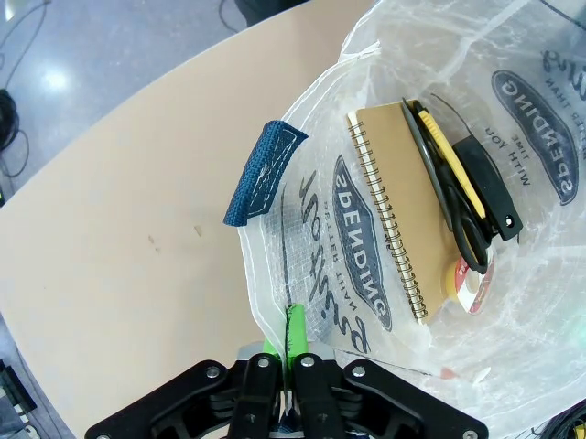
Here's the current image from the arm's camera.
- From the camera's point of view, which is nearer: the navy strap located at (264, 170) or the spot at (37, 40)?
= navy strap located at (264, 170)
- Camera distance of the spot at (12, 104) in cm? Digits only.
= 124.3
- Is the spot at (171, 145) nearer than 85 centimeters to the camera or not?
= yes
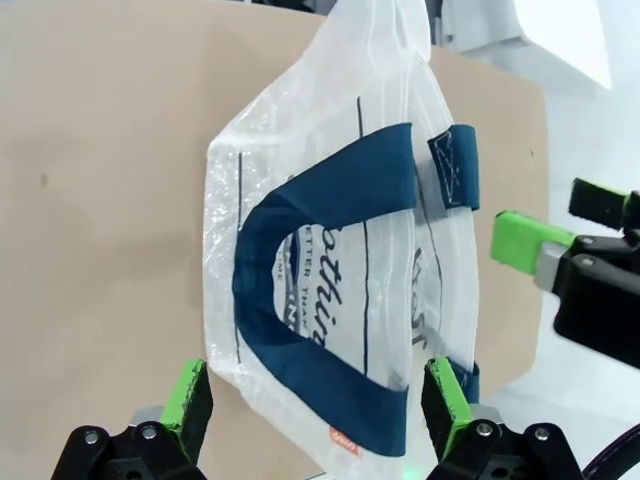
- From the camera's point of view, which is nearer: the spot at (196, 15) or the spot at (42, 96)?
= spot at (42, 96)
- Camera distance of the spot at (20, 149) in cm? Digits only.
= 29.7
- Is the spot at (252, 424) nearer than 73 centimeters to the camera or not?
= yes
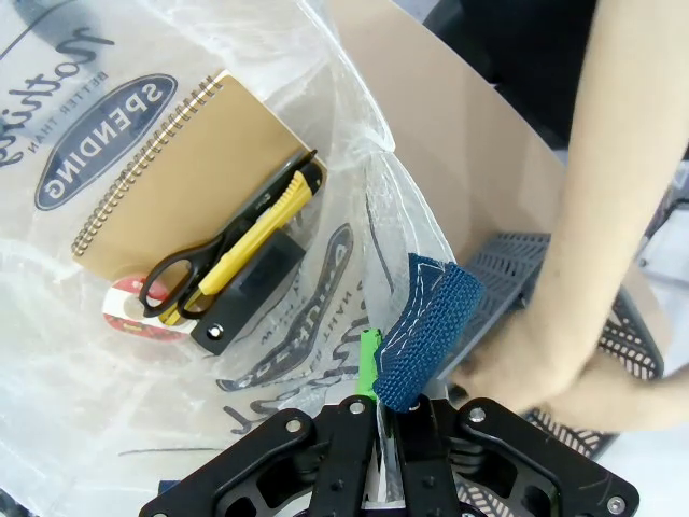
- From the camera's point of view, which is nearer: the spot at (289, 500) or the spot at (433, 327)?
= spot at (289, 500)
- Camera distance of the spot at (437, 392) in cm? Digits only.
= 11.6
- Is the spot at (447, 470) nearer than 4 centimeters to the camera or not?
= no
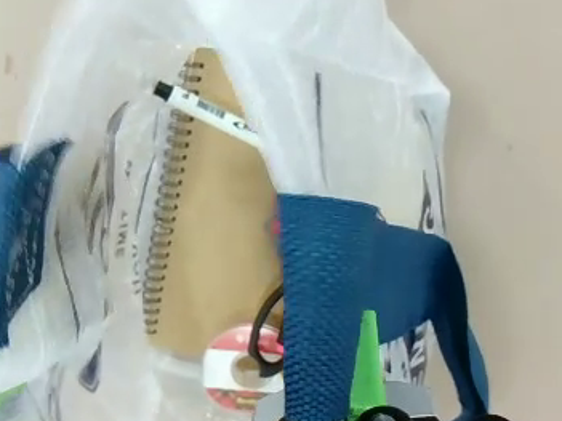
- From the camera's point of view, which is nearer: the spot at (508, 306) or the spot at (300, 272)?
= spot at (300, 272)
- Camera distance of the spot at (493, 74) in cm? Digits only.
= 35.2
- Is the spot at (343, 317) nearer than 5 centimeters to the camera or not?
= no
